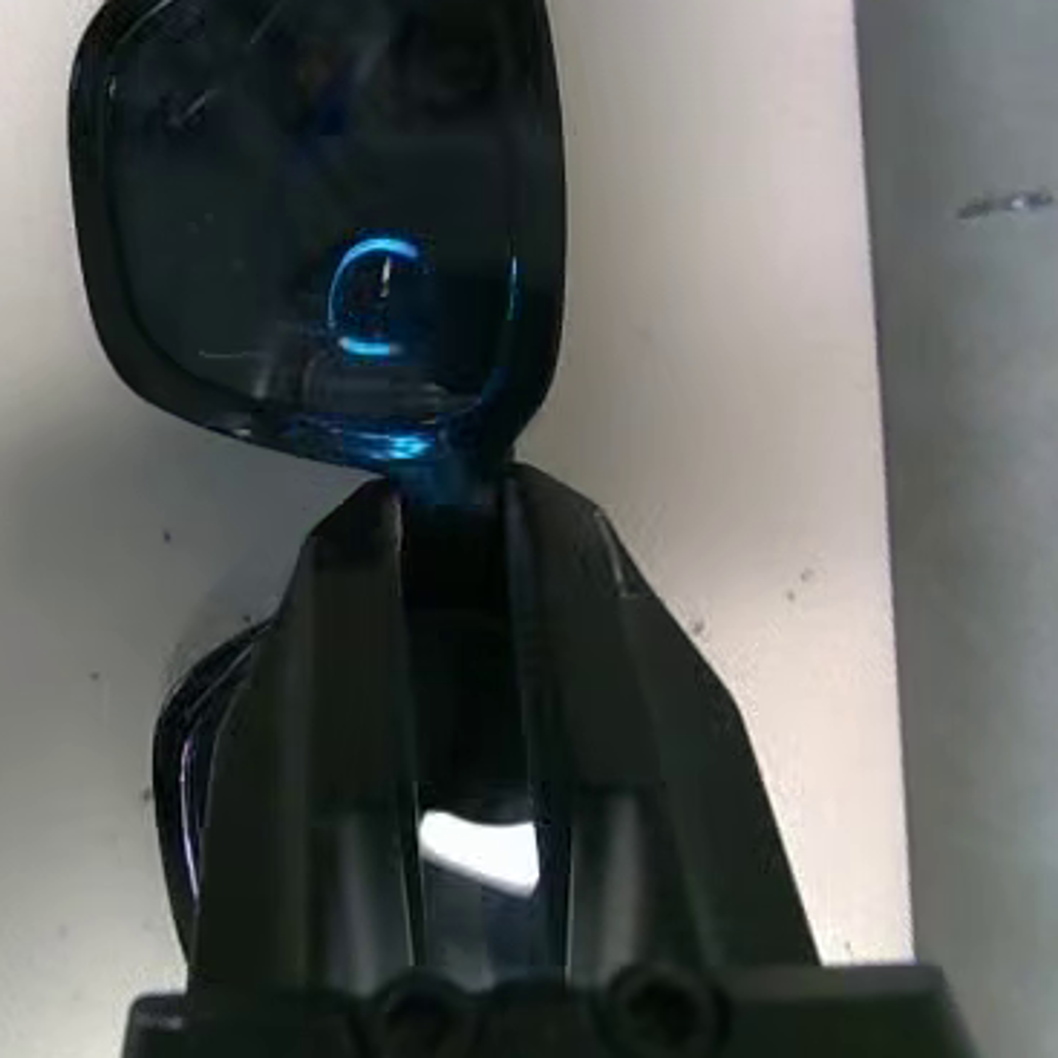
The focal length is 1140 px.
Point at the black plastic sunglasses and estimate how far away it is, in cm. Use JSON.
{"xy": [318, 200], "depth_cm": 12.0}
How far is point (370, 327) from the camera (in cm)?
12.1
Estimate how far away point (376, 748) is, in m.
0.088
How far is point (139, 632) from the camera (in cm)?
14.3
